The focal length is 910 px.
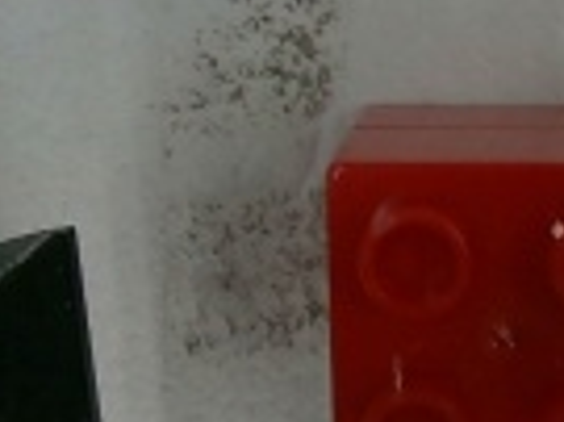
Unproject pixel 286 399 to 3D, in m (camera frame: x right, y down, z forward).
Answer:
(0.001, 0.027, 0.129)

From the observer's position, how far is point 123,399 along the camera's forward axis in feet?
0.44

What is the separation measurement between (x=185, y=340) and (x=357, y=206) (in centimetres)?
5.9

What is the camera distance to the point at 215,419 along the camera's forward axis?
13.2cm

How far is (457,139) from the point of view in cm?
8.7

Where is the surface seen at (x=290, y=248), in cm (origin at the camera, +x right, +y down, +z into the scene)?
(0.2, 0.5, 12.4)

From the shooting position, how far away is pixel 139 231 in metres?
0.13

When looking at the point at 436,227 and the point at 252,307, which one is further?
the point at 252,307

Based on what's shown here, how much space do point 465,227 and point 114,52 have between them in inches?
2.47

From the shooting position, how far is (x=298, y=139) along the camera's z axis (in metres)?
0.12

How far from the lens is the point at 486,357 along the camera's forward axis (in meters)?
0.08

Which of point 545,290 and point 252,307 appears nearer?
point 545,290

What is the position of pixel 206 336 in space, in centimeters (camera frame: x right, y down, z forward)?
(-1.0, 1.8, 12.9)

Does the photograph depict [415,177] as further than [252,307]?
No

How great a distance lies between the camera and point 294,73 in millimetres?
118

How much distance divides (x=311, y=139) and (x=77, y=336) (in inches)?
1.56

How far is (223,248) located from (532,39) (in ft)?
0.16

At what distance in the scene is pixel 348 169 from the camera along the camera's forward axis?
77 mm

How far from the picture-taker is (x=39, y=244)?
92mm
